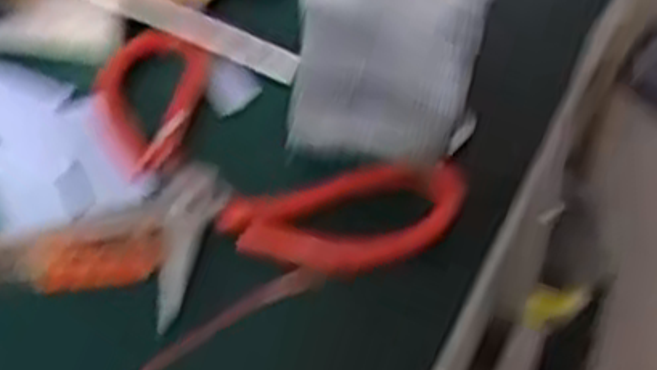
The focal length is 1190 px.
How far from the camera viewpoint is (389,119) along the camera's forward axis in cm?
43.7

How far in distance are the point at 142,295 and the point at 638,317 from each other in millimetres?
888

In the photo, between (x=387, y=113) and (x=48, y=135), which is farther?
(x=48, y=135)

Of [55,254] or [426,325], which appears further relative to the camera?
[426,325]

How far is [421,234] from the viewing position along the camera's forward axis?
44.6 cm

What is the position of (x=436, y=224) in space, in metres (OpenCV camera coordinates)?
(0.040, 0.015, 0.448)

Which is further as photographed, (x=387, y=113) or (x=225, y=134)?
(x=225, y=134)

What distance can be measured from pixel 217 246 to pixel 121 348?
5.3cm

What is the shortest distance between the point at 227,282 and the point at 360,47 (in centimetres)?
10.0

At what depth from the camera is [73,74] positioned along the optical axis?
507mm

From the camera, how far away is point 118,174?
467mm

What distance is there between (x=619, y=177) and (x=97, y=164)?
2.144ft

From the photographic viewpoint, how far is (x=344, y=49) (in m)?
0.43

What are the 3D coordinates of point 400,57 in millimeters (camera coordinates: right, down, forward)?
(26, -46, 430)

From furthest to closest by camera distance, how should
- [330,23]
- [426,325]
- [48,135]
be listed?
[426,325] → [48,135] → [330,23]

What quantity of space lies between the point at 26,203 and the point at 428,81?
0.543 ft

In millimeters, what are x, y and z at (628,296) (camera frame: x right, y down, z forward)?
(295, 110, 1196)

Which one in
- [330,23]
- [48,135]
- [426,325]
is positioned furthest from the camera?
[426,325]

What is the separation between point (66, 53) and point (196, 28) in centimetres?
5.8

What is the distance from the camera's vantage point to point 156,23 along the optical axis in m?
0.52

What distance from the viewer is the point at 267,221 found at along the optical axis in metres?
0.45

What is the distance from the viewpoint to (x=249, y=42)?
19.76 inches

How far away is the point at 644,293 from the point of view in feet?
3.90
